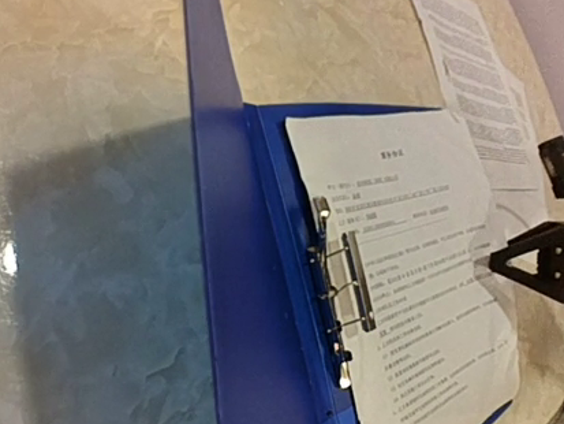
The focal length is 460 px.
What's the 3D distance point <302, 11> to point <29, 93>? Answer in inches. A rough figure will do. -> 10
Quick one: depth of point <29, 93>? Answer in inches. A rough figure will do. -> 9
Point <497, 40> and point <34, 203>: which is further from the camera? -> point <497, 40>
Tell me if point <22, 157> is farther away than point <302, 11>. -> no
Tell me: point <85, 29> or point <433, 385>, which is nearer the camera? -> point <85, 29>
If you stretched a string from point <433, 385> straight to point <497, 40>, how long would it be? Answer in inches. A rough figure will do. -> 22
